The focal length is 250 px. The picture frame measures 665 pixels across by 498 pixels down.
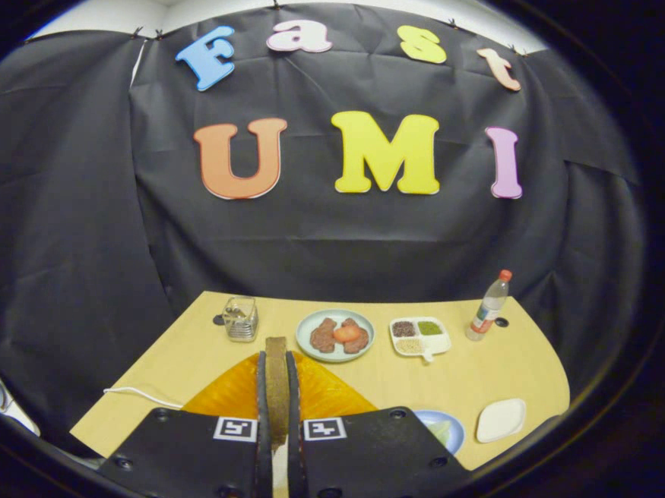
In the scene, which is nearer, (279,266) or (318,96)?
(318,96)

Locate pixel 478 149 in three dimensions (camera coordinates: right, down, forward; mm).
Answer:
(561, -402, 704)

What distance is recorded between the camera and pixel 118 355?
22.18 inches

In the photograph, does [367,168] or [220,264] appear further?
[220,264]

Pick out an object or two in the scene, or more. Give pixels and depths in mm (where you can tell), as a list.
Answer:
- white cable (153, 399)
- white compartment tray (419, 336): 587 mm
- grey-green plate (310, 352)
- bottle (487, 307): 536 mm
- glass container (240, 318)
- blue plate (455, 440)

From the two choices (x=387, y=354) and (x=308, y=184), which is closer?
(x=387, y=354)

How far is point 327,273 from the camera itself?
2.827 ft

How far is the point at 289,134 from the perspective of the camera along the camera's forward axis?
0.70 metres

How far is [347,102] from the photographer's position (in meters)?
0.66

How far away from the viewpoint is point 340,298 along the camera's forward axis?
0.90 meters

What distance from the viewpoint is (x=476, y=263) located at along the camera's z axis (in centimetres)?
87.0

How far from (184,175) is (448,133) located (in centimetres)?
94.5

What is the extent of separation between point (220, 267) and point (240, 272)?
0.270ft

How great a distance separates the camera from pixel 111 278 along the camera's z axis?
1.899 ft

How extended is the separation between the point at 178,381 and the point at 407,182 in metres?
0.91

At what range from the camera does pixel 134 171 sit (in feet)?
2.07

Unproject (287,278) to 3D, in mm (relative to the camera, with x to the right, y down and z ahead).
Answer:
(-158, 124, 863)

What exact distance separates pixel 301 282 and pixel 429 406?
64.2 centimetres
